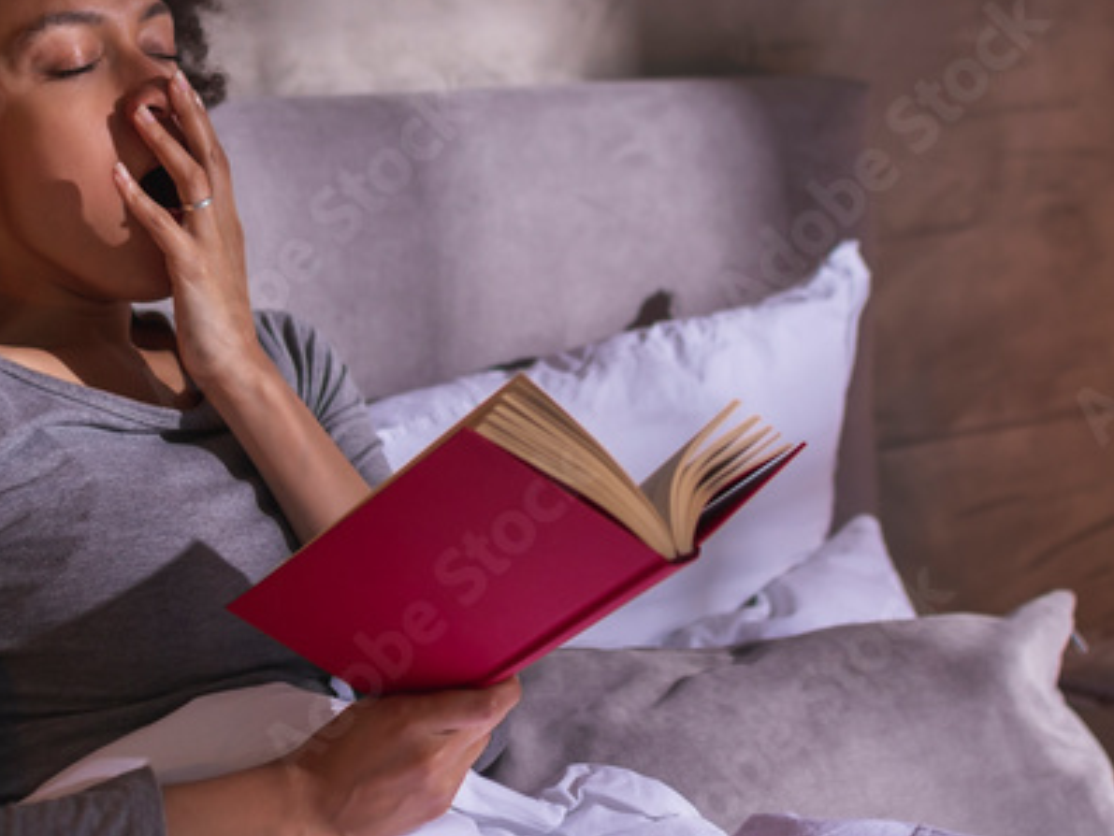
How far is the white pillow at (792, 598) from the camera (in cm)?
204.1
